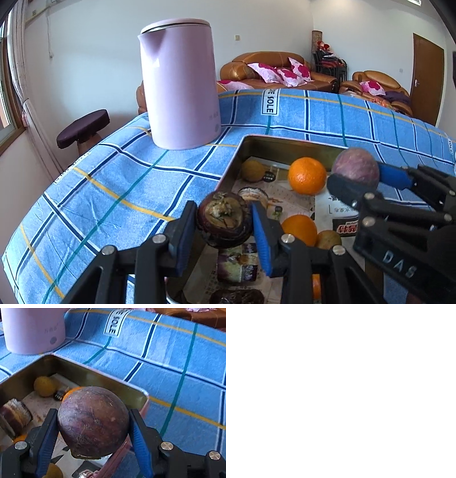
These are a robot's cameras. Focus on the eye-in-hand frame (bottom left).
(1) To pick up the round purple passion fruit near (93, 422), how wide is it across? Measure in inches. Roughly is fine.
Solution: about 2 inches
